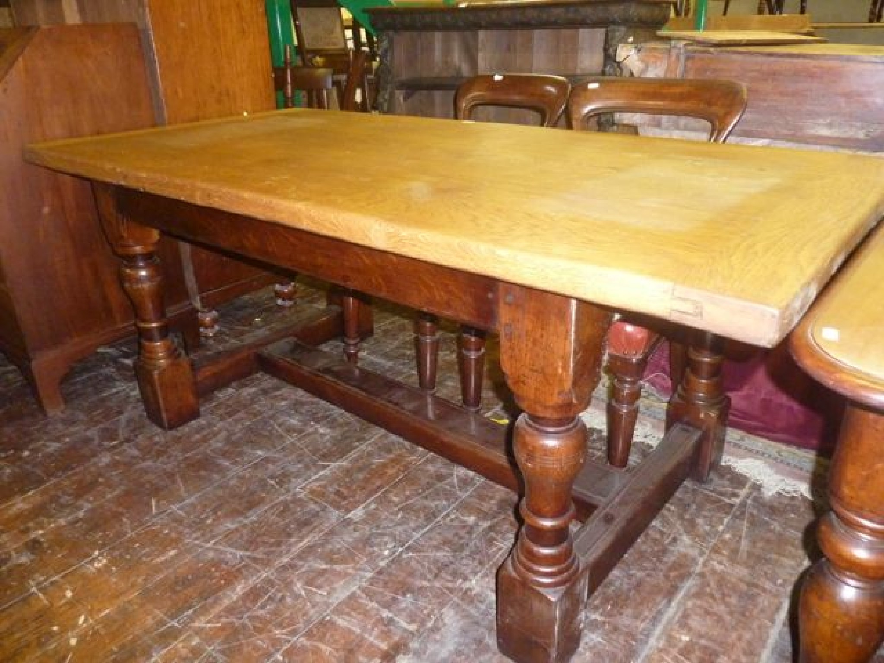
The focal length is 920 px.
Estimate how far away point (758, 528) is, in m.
2.043
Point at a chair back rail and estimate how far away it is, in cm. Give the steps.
Pixel: (659, 101)
Edge pixels: (569, 97), (744, 104)
Apparent span = √((744 - 569)² + (104 - 97)²) = 175 px
Real span ≈ 41.1 cm
Depth = focal length · real span / apparent span = 920 · 41.1 / 175 = 216.1 cm
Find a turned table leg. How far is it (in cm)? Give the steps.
Pixel: (149, 319)
Edge pixels: (112, 188), (179, 425)
Apparent span = √((179 - 112)² + (425 - 188)²) = 246 px
Real span ≈ 62.8 cm
Depth = focal length · real span / apparent span = 920 · 62.8 / 246 = 234.9 cm
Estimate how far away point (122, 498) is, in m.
2.176
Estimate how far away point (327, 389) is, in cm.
236.9
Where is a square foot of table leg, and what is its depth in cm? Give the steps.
Pixel: (169, 393)
Edge pixels: (158, 369), (182, 424)
Apparent span = √((182 - 158)² + (424 - 369)²) = 60 px
Real span ≈ 15.9 cm
Depth = focal length · real span / apparent span = 920 · 15.9 / 60 = 243.8 cm
